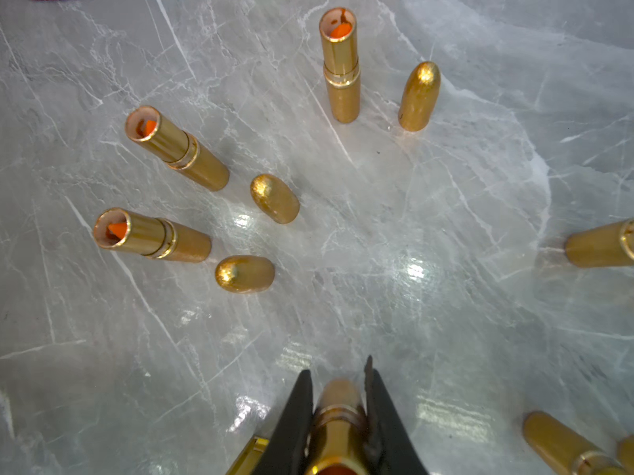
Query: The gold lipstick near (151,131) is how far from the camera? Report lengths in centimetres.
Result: 11.6 cm.
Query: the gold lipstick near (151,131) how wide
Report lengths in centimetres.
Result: 1.8 cm.
